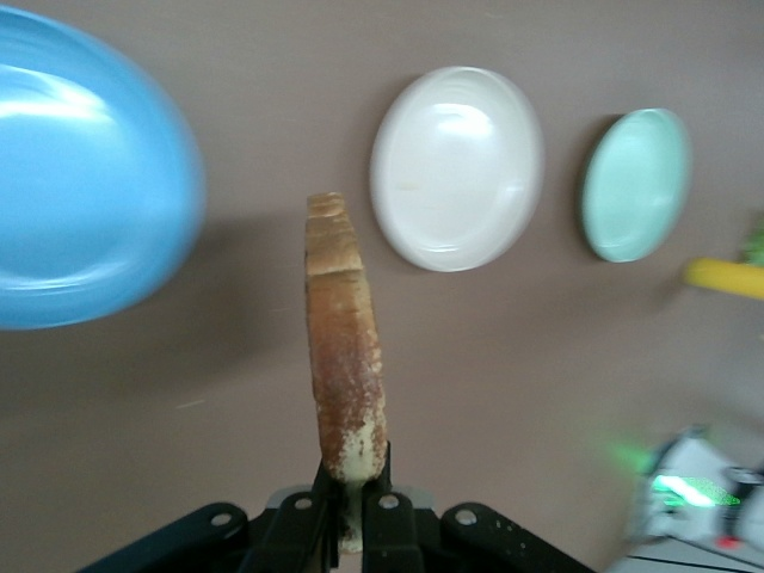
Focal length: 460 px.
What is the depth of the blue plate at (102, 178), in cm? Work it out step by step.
True span: about 18.5 cm
Edges: (102, 43), (102, 315)
Span in the image = 315 - 43 = 272 px
Depth = focal length * true span / span in the image = 460 * 18.5 / 272 = 31.3 cm
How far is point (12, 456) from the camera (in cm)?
35.3
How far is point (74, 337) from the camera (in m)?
0.353
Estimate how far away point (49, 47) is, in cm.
28.9
